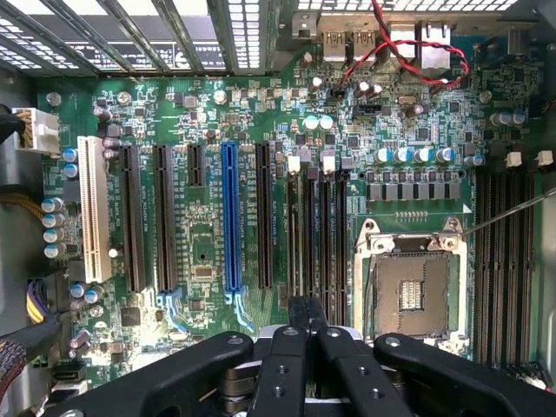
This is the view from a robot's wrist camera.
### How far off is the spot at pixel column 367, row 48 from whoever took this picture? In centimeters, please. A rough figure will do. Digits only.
20

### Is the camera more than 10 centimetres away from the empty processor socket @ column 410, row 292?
Yes

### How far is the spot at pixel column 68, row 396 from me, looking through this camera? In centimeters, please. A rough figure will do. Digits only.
21

